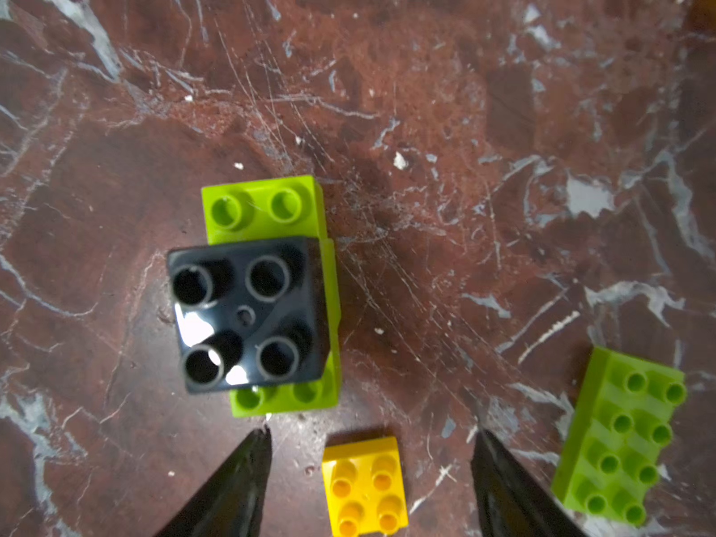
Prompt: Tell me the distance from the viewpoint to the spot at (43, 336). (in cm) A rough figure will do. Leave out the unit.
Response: 13

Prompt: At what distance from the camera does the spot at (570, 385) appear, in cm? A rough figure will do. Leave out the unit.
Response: 13

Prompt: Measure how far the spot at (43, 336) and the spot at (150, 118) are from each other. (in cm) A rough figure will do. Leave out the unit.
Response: 10

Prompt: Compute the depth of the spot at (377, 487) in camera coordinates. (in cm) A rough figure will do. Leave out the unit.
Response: 12

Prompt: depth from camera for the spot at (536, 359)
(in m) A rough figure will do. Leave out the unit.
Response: 0.13

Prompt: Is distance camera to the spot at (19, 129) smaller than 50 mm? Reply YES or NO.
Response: NO

